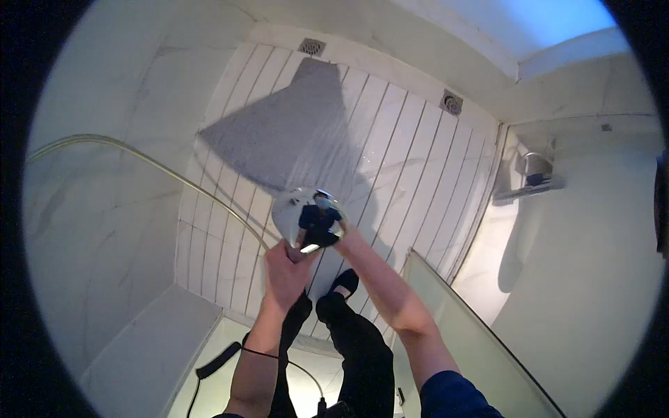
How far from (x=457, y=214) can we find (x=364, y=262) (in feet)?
2.194

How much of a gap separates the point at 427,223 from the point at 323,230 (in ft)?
2.116

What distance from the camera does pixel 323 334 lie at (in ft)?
2.888

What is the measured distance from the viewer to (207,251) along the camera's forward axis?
761 mm

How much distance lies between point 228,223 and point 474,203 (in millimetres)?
1034

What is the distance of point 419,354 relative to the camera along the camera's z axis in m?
0.247

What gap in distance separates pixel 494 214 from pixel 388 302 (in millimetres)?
820

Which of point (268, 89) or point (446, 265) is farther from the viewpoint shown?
point (446, 265)

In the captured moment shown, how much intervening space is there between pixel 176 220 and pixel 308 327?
775 mm

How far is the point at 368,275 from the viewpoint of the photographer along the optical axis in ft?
1.056

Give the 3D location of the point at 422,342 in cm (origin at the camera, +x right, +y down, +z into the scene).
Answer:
(11.0, 19.9, 25.2)

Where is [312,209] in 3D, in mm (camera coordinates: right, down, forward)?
(-48, 5, 298)

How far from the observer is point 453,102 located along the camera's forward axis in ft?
2.504

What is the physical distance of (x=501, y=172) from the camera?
0.786 metres

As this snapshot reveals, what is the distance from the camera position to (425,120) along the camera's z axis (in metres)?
0.756

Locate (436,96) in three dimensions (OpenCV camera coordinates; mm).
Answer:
(374, -456, 747)

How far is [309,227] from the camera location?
0.312 meters

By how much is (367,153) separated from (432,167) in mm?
261

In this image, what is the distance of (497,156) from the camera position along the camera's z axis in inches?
30.95
